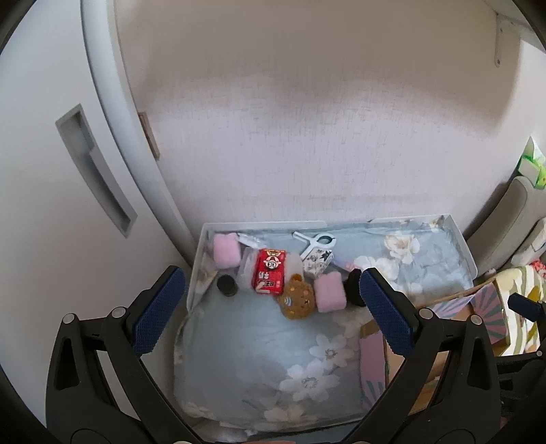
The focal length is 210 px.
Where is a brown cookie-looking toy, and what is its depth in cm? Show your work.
Location: (296, 297)
Endpoints: (282, 313), (311, 284)
Span in pixels = sqrt((311 - 282)^2 + (313 - 284)^2) = 41 px
Physical span: about 7.4 cm
Depth = focal length * physical span / span in pixels = 210 * 7.4 / 41 = 37.9 cm
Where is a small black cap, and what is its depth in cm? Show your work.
Location: (226, 287)
Endpoints: (221, 275), (232, 296)
Span in pixels = sqrt((232 - 221)^2 + (296 - 275)^2) = 24 px
Physical span: about 4.6 cm
Depth = focal length * physical span / span in pixels = 210 * 4.6 / 24 = 40.2 cm
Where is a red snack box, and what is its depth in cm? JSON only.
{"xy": [269, 276], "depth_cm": 39.3}
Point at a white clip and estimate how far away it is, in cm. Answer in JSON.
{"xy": [316, 241], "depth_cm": 45.6}
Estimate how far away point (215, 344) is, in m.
0.323
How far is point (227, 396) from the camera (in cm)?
25.6
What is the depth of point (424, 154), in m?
0.323
